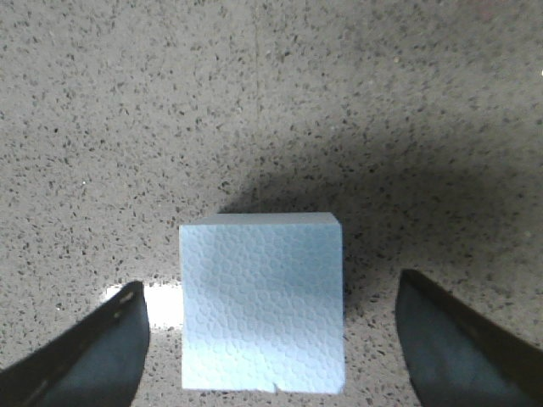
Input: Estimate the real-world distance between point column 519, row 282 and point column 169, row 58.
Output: ~20.6 cm
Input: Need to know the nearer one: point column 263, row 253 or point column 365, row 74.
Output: Point column 263, row 253
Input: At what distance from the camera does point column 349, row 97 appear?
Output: ~20.9 cm
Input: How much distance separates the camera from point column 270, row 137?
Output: ~21.3 cm
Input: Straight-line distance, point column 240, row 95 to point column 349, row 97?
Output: ~5.5 cm
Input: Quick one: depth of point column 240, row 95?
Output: ~21.5 cm
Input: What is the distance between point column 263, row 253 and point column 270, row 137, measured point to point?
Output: ~7.8 cm
